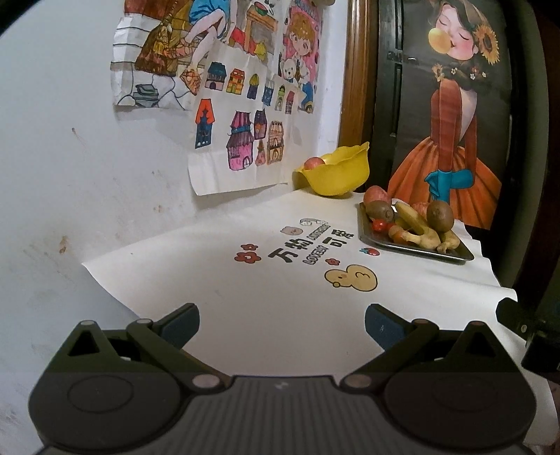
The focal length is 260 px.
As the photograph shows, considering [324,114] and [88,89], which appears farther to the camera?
[324,114]

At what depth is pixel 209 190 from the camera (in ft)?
1.276

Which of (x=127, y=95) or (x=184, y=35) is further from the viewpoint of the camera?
(x=184, y=35)

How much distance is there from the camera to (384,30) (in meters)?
0.752

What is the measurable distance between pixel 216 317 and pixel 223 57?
1.263 ft

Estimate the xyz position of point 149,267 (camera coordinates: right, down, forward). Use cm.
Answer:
(-14.2, 2.6, 25.4)

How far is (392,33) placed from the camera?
0.750m

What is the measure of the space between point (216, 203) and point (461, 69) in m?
1.171

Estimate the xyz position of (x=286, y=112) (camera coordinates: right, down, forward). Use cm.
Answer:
(1.1, -31.9, 57.8)

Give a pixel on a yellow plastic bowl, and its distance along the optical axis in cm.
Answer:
(335, 174), 61.5 cm

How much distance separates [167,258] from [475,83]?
130.8 cm

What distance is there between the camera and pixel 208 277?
0.259 metres

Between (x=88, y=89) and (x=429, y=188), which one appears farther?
(x=429, y=188)

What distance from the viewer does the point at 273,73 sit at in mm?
477

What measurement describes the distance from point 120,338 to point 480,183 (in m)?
1.305

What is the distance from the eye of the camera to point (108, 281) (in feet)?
0.712

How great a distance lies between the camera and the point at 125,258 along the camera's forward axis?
0.260 m

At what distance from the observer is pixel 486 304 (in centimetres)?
24.3
